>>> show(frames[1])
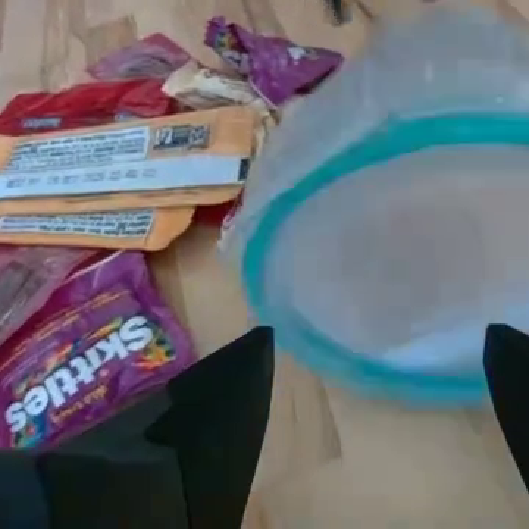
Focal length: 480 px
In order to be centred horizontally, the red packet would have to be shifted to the right.
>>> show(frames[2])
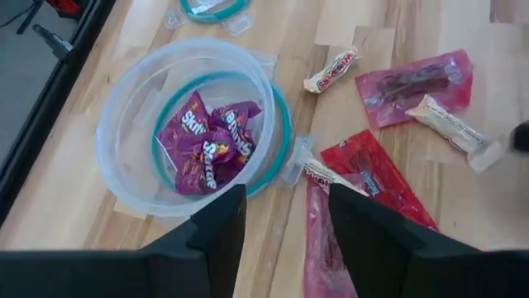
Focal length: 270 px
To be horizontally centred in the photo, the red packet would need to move left.
